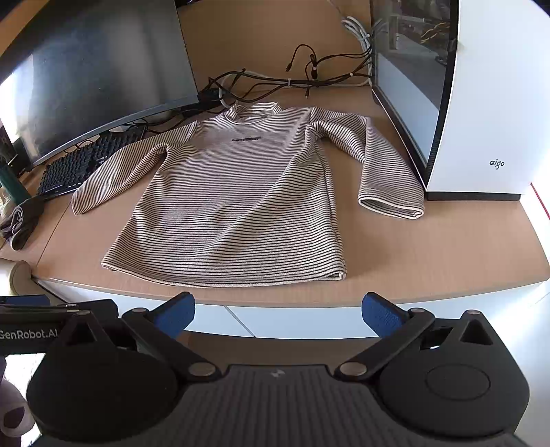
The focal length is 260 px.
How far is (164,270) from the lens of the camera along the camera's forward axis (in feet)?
0.99

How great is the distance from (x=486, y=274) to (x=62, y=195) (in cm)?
87.2

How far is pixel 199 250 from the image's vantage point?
1.012ft

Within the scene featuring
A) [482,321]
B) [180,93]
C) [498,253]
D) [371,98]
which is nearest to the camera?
[482,321]

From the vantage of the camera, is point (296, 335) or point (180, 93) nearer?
point (296, 335)

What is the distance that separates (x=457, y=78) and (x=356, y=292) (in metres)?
0.25

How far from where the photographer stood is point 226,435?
0.117ft

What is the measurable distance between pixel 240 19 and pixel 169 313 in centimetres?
62.1

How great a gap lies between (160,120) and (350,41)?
0.52m

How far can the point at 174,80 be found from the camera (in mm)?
387

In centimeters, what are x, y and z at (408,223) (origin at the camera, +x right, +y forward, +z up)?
(16.4, 29.7, 1.3)

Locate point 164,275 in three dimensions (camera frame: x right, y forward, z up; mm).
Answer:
(-143, 296, -52)

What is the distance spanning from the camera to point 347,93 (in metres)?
0.53

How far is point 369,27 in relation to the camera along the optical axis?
41.8 cm

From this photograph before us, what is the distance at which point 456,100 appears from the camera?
0.625ft

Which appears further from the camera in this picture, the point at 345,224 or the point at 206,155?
the point at 206,155

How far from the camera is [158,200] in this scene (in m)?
0.39

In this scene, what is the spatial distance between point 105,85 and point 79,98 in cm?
9.5

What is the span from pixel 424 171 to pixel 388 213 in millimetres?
79

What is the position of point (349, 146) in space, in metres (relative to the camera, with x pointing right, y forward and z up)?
(0.110, 0.378, 0.136)

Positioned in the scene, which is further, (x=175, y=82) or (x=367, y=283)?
(x=175, y=82)

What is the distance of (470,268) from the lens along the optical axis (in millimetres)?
246

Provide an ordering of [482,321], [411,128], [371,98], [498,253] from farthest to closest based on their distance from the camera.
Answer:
[371,98], [411,128], [498,253], [482,321]
